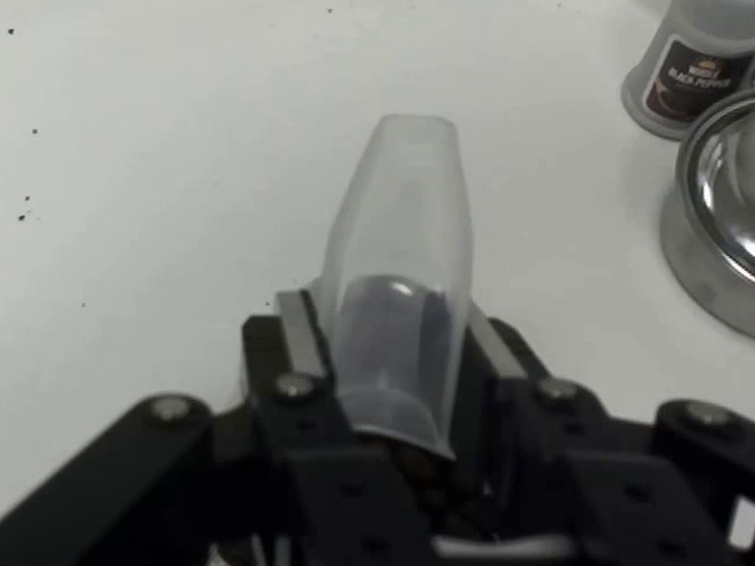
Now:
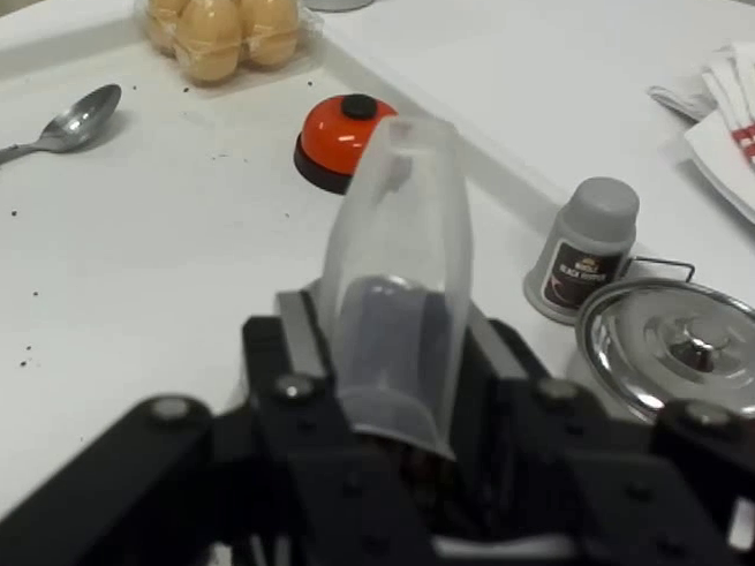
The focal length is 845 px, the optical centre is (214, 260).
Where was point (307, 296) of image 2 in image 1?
on the gripper
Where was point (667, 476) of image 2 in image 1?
on the gripper
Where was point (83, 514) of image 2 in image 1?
on the gripper
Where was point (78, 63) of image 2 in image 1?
out of view
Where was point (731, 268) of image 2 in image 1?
out of view
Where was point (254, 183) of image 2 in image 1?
out of view
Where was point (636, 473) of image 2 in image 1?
on the gripper
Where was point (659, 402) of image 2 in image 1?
out of view
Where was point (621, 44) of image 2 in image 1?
out of view
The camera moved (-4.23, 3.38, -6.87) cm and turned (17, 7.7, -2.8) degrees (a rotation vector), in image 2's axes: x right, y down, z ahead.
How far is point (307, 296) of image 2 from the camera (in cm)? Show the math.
Same point in image 1: it moves with the camera, so can't triangulate
Depth ≈ 16.6 cm
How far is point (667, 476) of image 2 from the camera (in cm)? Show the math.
Same point in image 1: it moves with the camera, so can't triangulate
Depth ≈ 10.1 cm
